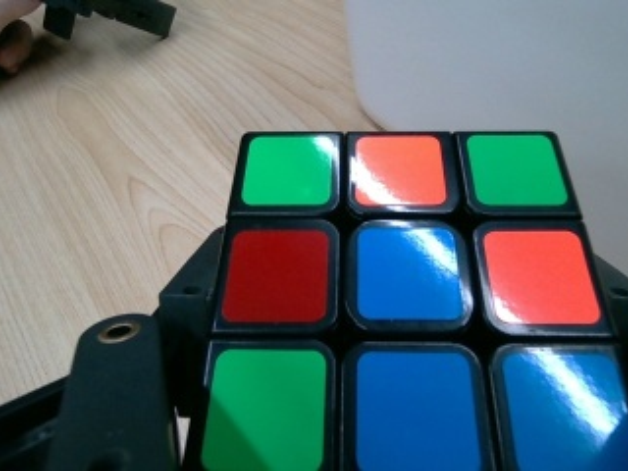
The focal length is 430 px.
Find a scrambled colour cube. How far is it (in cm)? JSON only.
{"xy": [405, 295], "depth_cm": 6.7}
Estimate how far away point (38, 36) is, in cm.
35.5
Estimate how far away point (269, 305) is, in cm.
6.6
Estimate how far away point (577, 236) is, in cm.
7.1
